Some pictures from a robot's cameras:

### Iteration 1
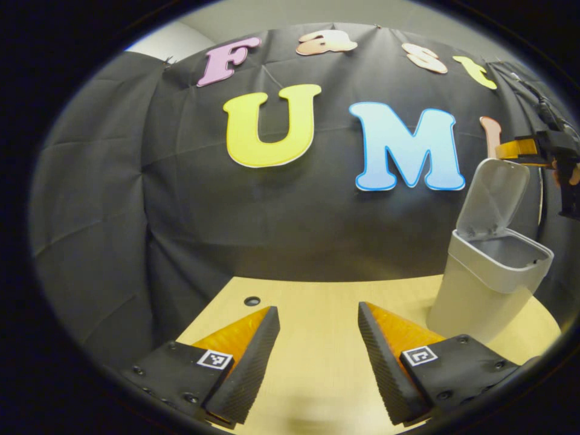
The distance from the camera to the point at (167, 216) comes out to 744 millimetres.

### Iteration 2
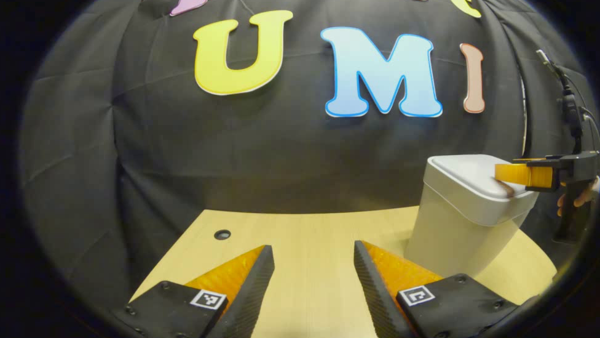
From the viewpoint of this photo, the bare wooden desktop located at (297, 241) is 546 millimetres away.
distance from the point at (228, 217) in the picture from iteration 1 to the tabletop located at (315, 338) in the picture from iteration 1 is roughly 521 millimetres
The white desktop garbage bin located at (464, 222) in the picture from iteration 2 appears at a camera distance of 209 millimetres.
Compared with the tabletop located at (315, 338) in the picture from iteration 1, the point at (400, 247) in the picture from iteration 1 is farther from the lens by 152 millimetres.
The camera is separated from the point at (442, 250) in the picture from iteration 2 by 253 millimetres.
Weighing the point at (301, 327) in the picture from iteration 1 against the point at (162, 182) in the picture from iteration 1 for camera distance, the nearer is the point at (301, 327) in the picture from iteration 1.
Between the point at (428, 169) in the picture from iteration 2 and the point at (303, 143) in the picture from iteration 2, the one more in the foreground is the point at (428, 169) in the picture from iteration 2.
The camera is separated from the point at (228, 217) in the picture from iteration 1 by 668 millimetres.
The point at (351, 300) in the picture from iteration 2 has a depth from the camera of 327 millimetres.
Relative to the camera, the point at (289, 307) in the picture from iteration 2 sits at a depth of 322 millimetres.
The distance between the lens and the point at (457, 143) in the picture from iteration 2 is 525 millimetres.
